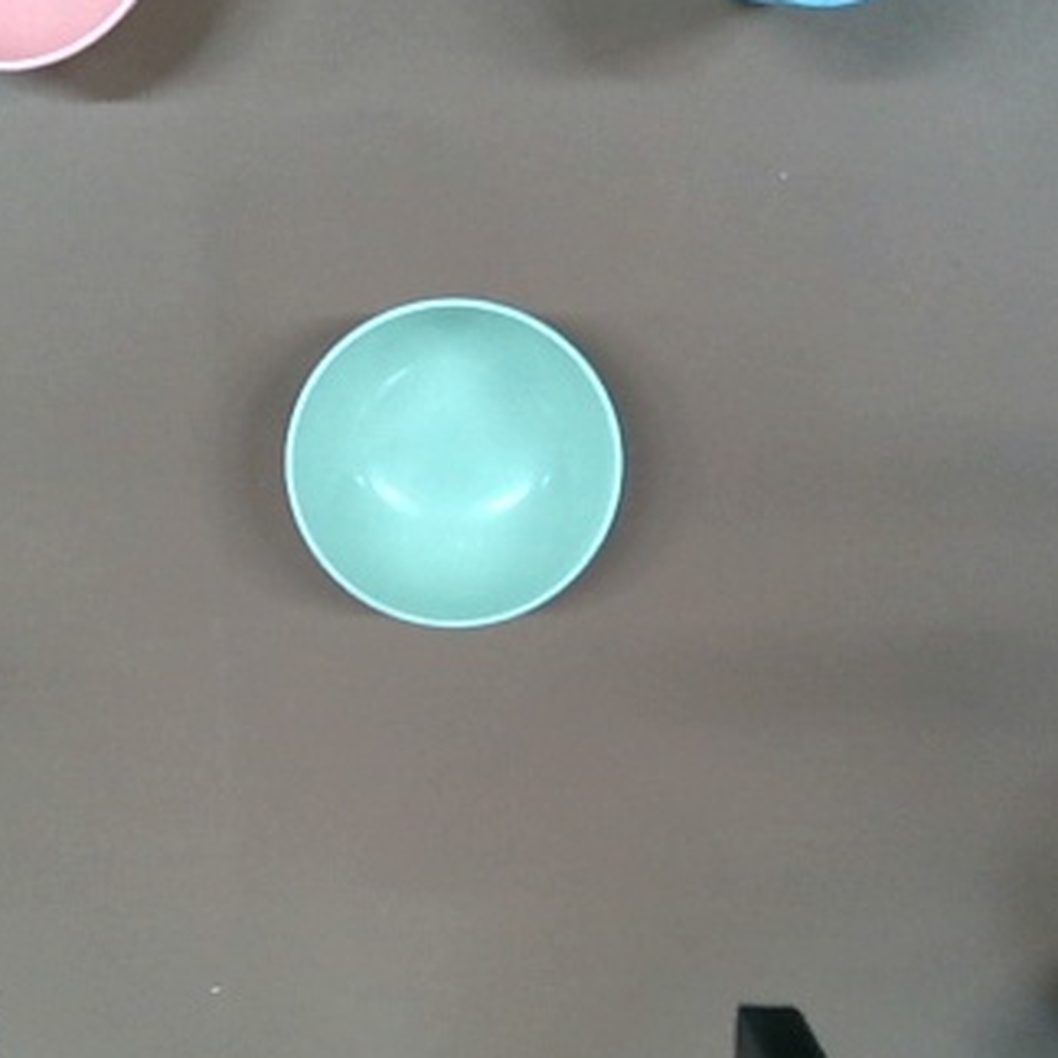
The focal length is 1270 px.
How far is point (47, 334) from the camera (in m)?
0.549
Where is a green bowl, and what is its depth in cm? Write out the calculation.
Position in the image: (455, 452)
Edges: (285, 463), (622, 463)
Span in pixels = 622 − 285 = 337 px
True span ≈ 13.7 cm
Distance = focal length × true span / span in pixels = 1270 × 13.7 / 337 = 51.6 cm
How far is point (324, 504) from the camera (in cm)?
53.5
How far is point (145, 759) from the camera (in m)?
0.611
